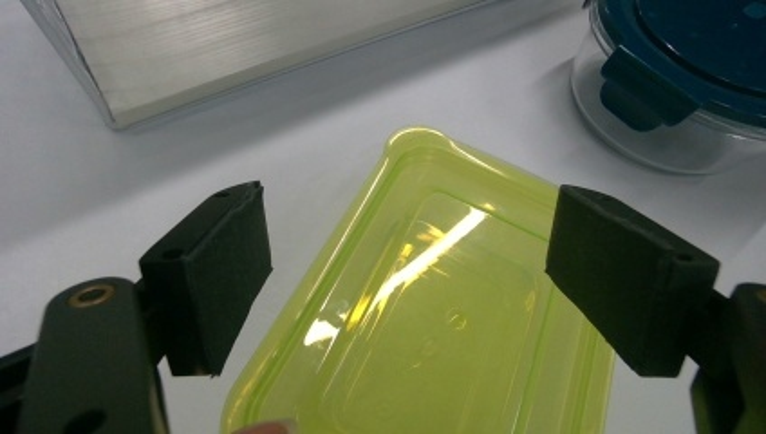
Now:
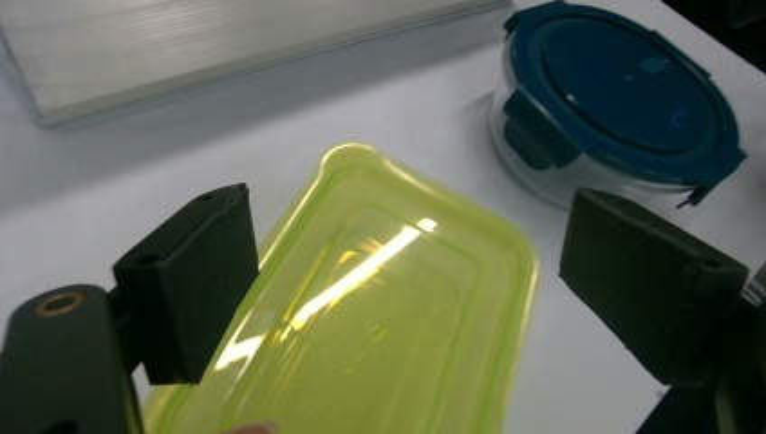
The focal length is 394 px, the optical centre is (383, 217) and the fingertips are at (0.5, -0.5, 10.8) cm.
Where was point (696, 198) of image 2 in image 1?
out of view
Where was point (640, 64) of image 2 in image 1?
[743, 10]
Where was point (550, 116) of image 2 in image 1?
[656, 71]
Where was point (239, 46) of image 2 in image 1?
[294, 39]
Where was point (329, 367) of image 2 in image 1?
[402, 360]
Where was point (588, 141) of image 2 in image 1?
[700, 93]
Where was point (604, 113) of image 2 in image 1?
[713, 63]
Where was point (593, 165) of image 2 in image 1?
[707, 119]
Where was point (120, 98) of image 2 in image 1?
[184, 98]
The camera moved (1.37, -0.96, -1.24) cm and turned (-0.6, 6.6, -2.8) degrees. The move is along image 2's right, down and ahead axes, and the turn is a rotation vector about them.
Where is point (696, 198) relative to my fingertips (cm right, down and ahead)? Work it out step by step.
Same point in image 1: out of view, so can't triangulate
Depth ≈ 21.2 cm
Right of the camera ≈ 17.1 cm
Down from the camera ≈ -1.1 cm
Offset = (right, down, depth) − fingertips = (17.1, -1.1, 21.2) − (0.5, -0.5, 10.8) = (16.6, -0.6, 10.4) cm
Would closing now pinch that exact spot? no
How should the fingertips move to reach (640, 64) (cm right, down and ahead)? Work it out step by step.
Same point in image 1: (743, 10)
Lens distortion: small
Without the rotation = (743, 10) rotated by (0.6, -6.6, 2.8) degrees = (677, 39)
Parallax in x = 677 − 640 = 37 px
Pixels from centre = 677 − 383 = 294 px
Depth = (focal length × move right − pixels from centre × move ahead) ÷ parallax = (394 × 1.37 − 294 × (-1.24)) ÷ 37 = (539.78 − (-364.56)) ÷ 37 = 904.34 ÷ 37 = 24.4 cm
Right of the camera ≈ 16.1 cm
Down from the camera ≈ -9.6 cm
Offset = (right, down, depth) − fingertips = (16.1, -9.6, 24.4) − (0.5, -0.5, 10.8) = (15.6, -9.1, 13.6) cm
Would closing now pinch that exact spot? no
